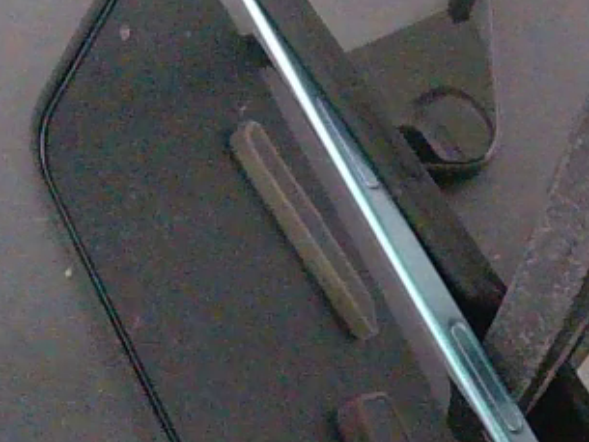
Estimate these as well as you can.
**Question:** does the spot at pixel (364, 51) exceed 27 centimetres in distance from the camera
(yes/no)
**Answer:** no

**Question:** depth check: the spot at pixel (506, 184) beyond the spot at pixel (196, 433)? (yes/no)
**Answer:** yes

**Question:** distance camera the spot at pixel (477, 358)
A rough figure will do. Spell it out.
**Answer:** ten centimetres

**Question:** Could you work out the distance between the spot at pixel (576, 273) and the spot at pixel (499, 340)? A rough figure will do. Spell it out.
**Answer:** two centimetres

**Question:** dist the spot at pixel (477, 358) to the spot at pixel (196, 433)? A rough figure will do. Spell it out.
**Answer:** seven centimetres

